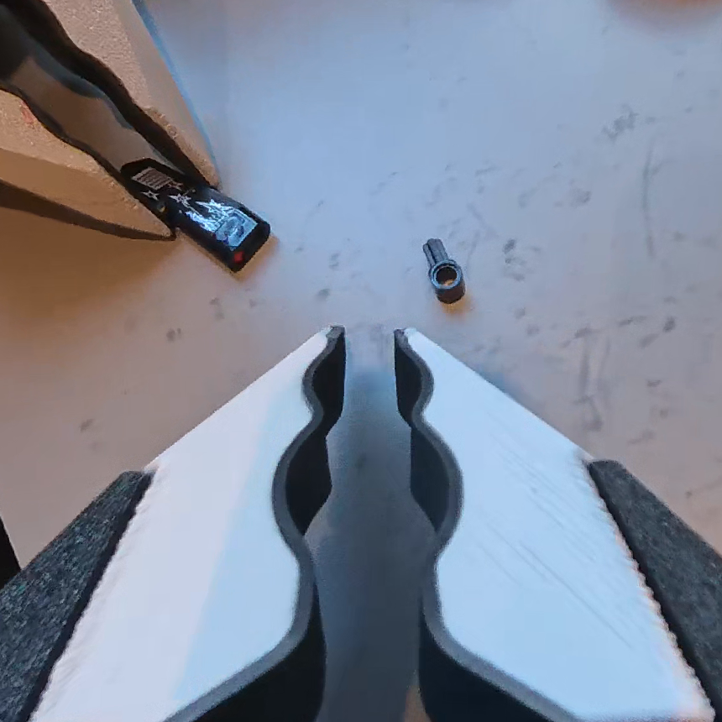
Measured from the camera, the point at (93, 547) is 0.082 m away.
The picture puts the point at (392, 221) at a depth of 0.176 m.
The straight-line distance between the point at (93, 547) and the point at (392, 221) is 0.118 m.
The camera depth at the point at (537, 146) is 0.172 m.
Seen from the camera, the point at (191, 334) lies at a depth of 0.179 m.
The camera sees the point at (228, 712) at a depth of 0.063 m.
